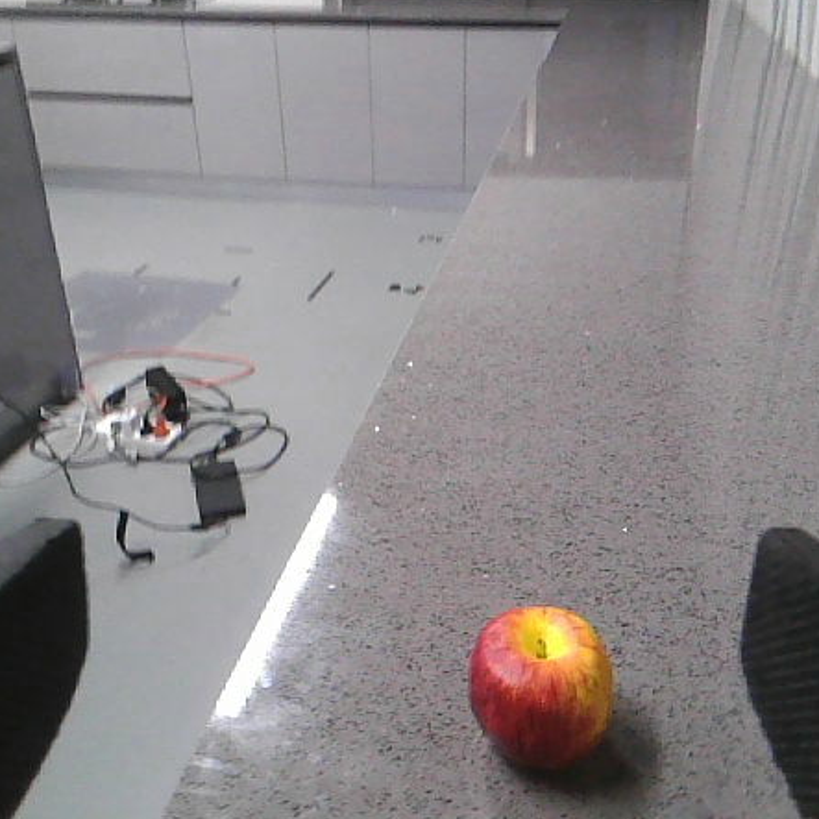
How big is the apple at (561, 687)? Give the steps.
Real size ≈ 6.9 cm
Endpoints: (470, 687), (614, 687)
Apparent size = 614 - 470 = 144 px
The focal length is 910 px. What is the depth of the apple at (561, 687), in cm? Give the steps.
Depth = focal length × real size / apparent size = 910 × 6.9 / 144 = 43.6 cm
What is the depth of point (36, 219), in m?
2.284
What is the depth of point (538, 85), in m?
2.138
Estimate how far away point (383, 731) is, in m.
0.479
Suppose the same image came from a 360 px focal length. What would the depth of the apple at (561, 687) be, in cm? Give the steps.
Depth = focal length × real size / apparent size = 360 × 6.9 / 144 = 17.2 cm
